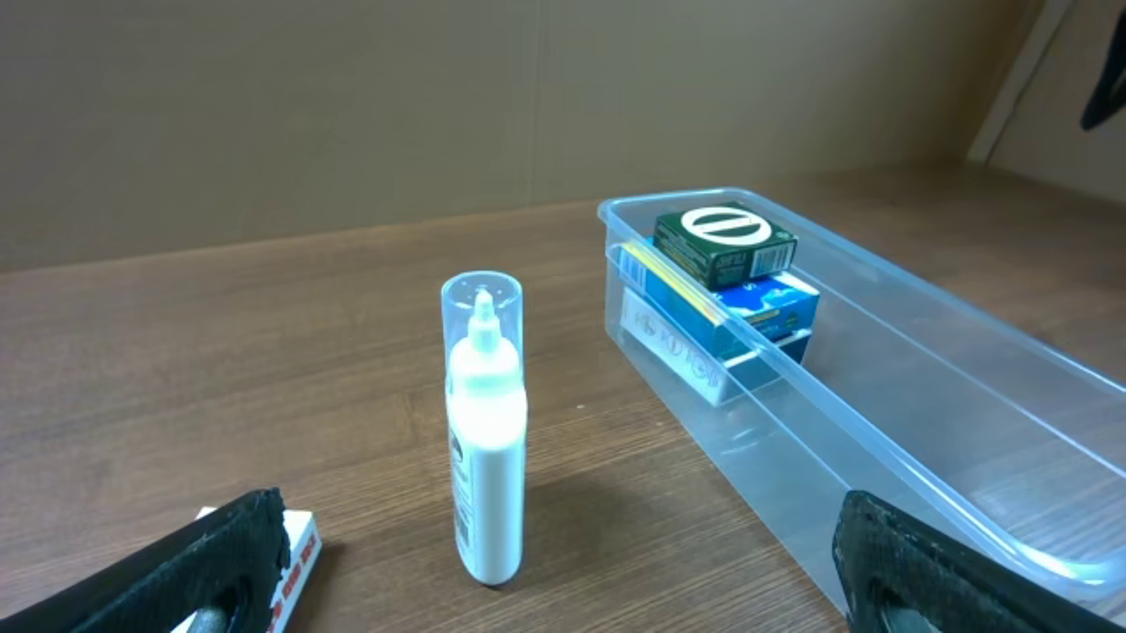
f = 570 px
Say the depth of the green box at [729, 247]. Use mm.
337
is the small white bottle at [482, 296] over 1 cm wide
Yes
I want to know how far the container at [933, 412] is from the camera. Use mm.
328
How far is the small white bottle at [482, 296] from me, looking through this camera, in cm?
20.3
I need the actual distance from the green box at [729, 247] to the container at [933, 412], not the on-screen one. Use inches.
6.0
